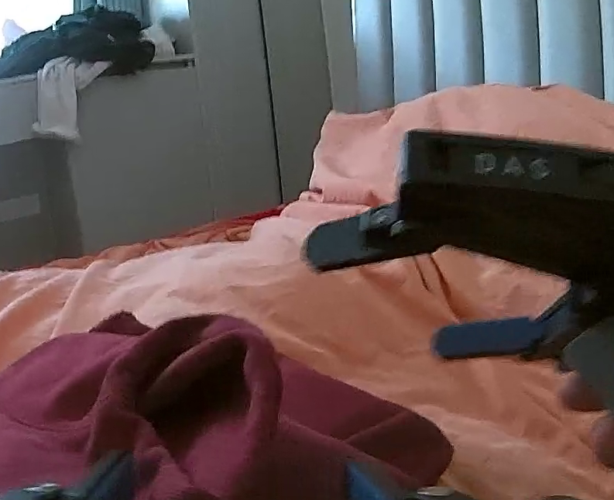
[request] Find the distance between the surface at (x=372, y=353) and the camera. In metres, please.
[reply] around 0.426 m
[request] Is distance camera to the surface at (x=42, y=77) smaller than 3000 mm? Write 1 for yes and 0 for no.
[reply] 1
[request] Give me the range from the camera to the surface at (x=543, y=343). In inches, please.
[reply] around 10.1 in
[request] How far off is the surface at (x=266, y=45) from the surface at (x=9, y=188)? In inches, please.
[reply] around 45.7 in
